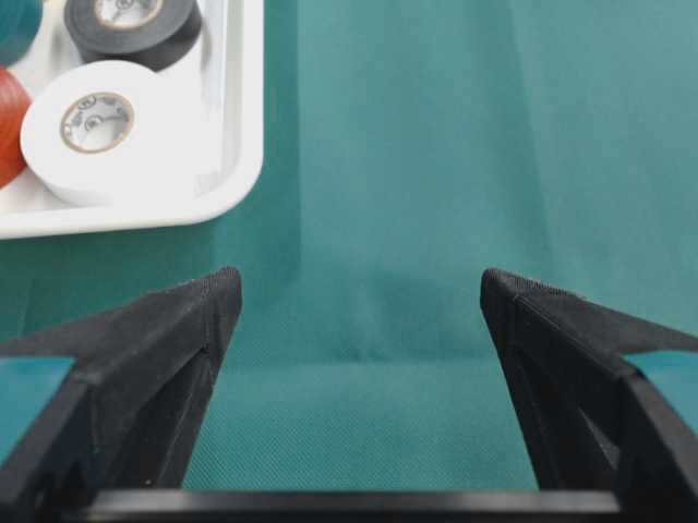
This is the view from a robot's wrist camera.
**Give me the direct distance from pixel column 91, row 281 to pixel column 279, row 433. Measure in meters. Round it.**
Approx. 0.12 m

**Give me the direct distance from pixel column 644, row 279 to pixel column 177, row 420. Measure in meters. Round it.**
Approx. 0.24 m

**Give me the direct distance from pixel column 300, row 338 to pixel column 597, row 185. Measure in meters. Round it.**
Approx. 0.16 m

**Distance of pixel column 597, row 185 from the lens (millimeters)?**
Approx. 328 mm

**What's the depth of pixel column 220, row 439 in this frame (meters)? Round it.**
Approx. 0.28 m

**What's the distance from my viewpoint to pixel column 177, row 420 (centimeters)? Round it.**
Approx. 13 cm

